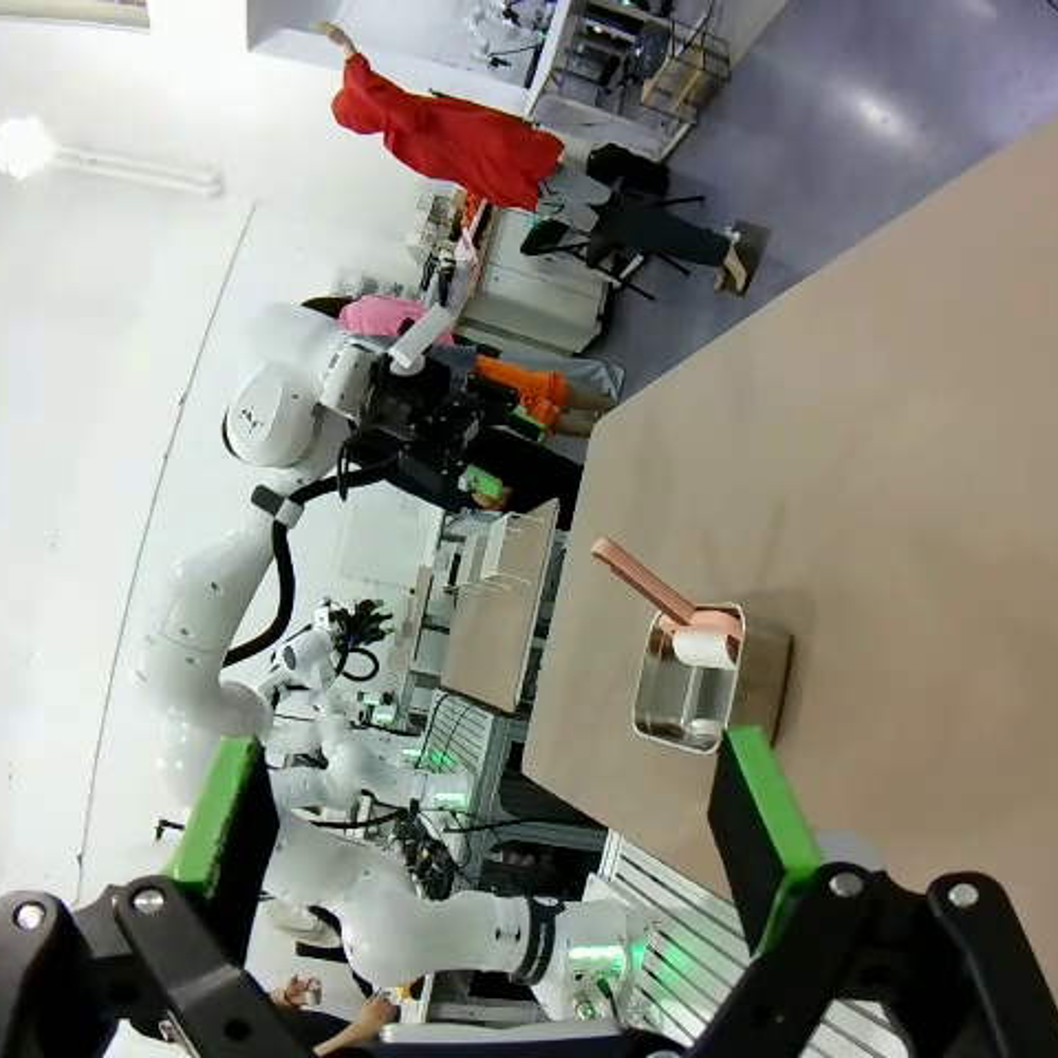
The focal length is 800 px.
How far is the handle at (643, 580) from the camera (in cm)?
69.5
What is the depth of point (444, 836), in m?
2.089
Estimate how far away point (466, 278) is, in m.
4.060
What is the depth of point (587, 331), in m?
4.213
